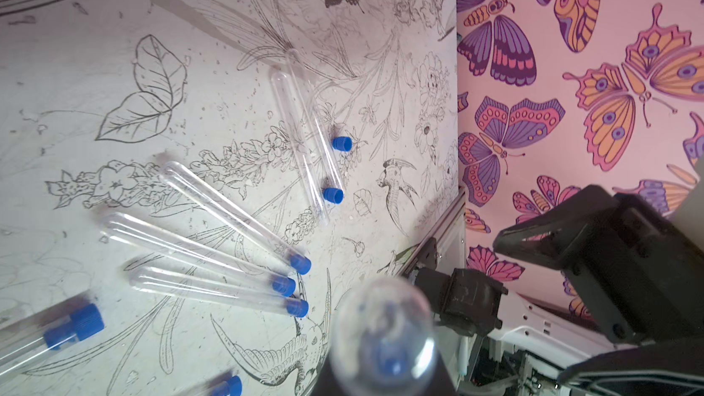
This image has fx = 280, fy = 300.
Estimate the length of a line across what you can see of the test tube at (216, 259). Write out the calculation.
Physical size ≈ 15.2 cm
Edge pixels: (102, 220), (295, 287)
Size in the image = √((295 - 102)² + (287 - 220)²) = 204 px
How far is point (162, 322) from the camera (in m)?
0.20
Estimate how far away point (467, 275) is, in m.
0.45
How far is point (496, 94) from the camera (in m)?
0.63
